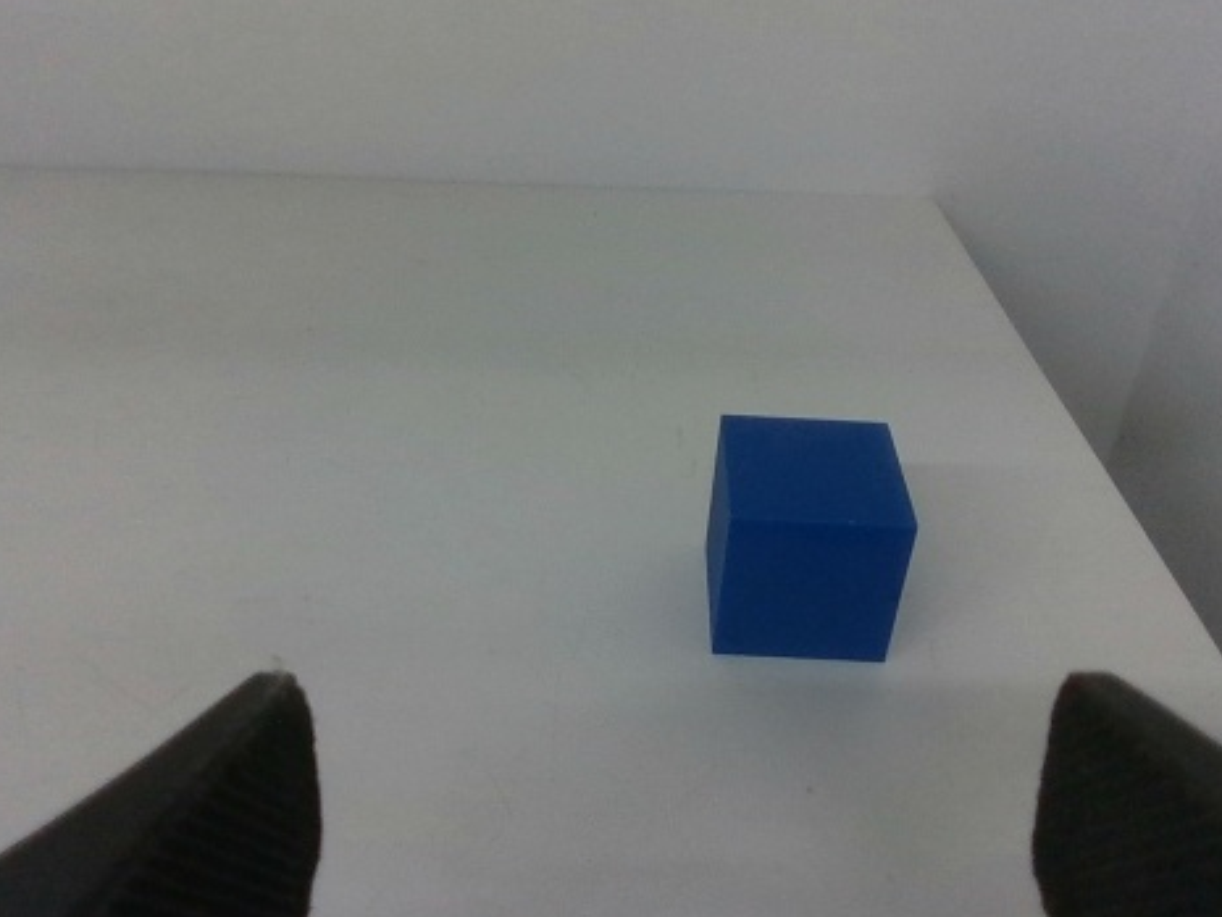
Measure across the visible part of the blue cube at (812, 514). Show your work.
Real size: about 6.6 cm
Endpoints: (805, 655), (817, 421)
Apparent size = sqrt((817 - 805)^2 + (655 - 421)^2) = 234 px
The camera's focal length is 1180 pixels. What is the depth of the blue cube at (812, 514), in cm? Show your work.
Depth = focal length * real size / apparent size = 1180 * 6.6 / 234 = 33.3 cm
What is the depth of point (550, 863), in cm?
27.3
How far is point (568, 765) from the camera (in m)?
0.30
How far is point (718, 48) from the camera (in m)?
0.58
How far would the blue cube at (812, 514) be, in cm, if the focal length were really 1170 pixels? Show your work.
Depth = focal length * real size / apparent size = 1170 * 6.6 / 234 = 33.0 cm
